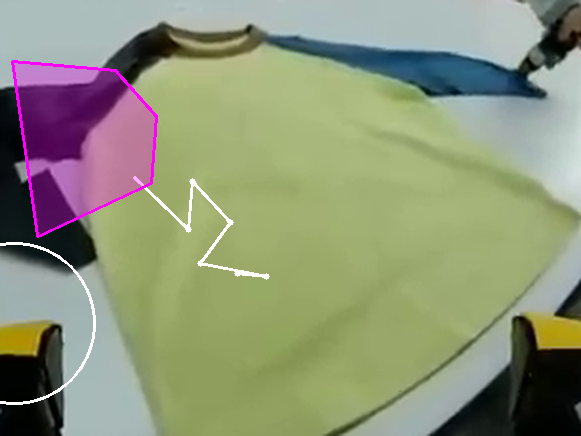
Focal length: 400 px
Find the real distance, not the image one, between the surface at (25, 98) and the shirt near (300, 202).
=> 23.5 cm.
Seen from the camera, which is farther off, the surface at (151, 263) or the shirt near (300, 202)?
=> The shirt near (300, 202).
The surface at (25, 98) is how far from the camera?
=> 26.5 cm.
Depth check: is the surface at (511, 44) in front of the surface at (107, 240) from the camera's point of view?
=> No.
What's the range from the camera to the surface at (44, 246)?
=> 21.7 cm.
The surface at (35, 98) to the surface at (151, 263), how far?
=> 17.9 cm.
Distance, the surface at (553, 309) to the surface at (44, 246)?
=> 34.3 cm.
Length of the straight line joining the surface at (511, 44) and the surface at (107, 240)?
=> 81.5 cm.
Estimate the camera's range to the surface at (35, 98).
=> 27.1 cm.
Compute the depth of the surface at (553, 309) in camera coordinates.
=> 24.4 cm.
